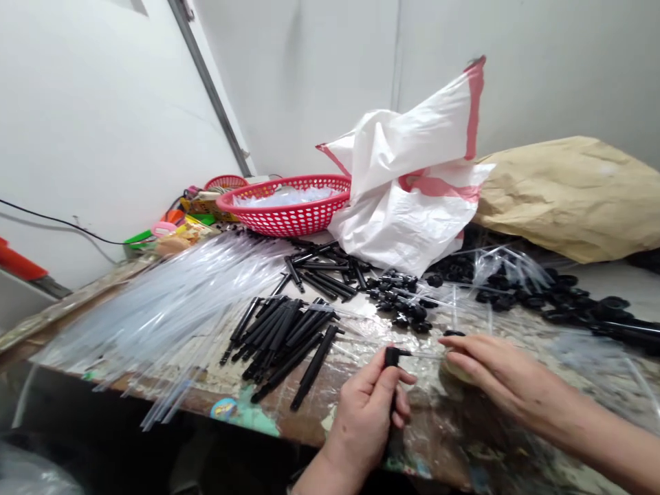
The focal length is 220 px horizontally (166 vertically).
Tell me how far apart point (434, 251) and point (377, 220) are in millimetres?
147

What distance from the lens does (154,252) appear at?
56.6cm

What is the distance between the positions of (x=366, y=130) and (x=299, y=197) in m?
0.319

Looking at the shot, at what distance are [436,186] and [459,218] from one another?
0.363 ft

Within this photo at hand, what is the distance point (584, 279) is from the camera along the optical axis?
0.407 meters

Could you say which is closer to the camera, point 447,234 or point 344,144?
point 447,234

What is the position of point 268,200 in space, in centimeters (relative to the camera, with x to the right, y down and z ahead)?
(-20.3, -20.2, 71.7)

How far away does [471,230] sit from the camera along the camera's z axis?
58.5 centimetres

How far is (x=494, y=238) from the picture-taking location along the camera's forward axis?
532mm

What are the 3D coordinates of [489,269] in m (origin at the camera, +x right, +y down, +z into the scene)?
(0.330, 0.062, 0.462)

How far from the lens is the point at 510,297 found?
0.393 meters

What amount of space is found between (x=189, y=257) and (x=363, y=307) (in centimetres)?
46.0

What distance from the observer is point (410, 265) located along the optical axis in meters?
0.446

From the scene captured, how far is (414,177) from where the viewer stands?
1.843ft

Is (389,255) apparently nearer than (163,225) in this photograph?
Yes

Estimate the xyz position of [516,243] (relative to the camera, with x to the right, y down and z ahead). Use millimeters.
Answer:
(413, -10, 495)

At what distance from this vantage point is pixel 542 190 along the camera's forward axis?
46.3 centimetres

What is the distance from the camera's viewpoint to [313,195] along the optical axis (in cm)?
73.0

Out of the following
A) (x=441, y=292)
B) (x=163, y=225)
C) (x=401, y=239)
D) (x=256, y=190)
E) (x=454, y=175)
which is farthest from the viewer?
(x=256, y=190)

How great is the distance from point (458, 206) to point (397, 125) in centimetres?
25.9

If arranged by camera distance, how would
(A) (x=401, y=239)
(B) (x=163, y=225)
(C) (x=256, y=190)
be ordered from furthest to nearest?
(C) (x=256, y=190) > (B) (x=163, y=225) > (A) (x=401, y=239)

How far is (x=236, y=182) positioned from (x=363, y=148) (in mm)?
639

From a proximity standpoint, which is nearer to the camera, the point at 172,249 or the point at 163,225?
the point at 172,249
